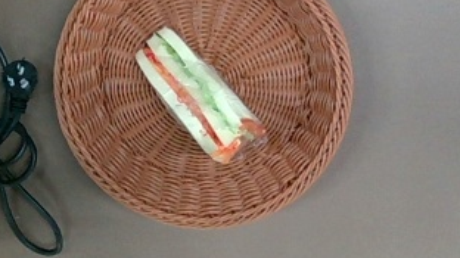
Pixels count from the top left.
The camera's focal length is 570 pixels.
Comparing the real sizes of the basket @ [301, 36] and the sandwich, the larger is the basket.
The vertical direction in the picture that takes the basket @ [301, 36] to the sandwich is down.
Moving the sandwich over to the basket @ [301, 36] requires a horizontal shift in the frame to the right.
